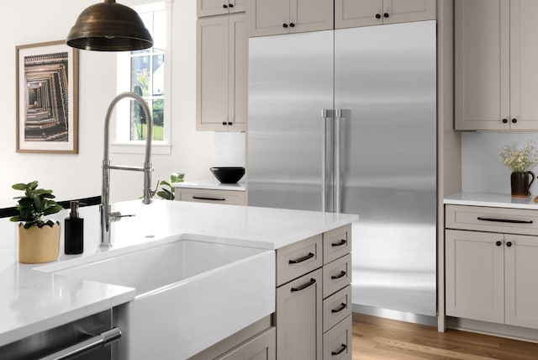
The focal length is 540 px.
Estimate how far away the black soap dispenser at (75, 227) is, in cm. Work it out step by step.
Opposite edges: (74, 200), (74, 255)
Real span ≈ 17.5 cm
Span in pixels = 255 - 200 = 55 px
Depth = focal length · real span / span in pixels = 540 · 17.5 / 55 = 171.8 cm
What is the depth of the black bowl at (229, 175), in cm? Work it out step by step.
Opposite edges: (209, 169), (245, 169)
Real span ≈ 30.0 cm
Span in pixels = 245 - 209 = 36 px
Depth = focal length · real span / span in pixels = 540 · 30.0 / 36 = 450.0 cm
